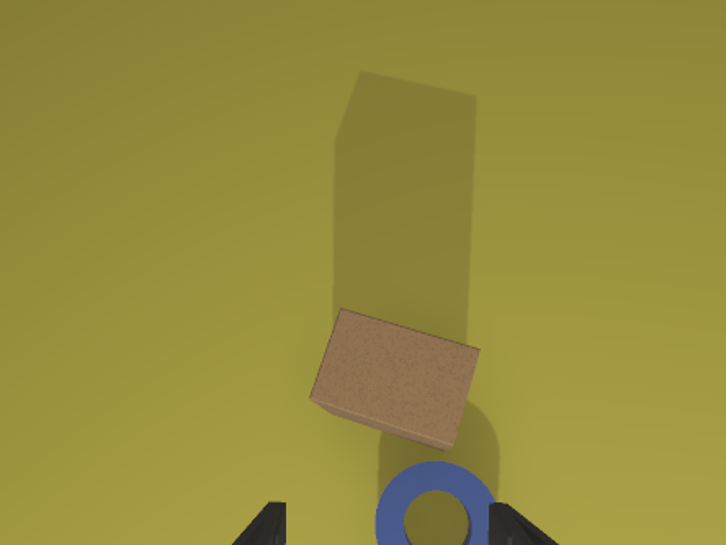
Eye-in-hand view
In this image, pixel (237, 138) sits on the gripper's left.
Straight-line range from the fingertips to the box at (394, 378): 10.2 cm.
Measured left/right from the fingertips, pixel (631, 56) sits 16.1 cm right.
The lateral shift required before the jaws line up with pixel (712, 121) is 19.8 cm right.
Depth-wise, along the approach, pixel (712, 121) lies in front of the fingers by 20.7 cm.
Judging by the wrist camera, the tool tip reaches alignment with pixel (237, 138) by moving up.
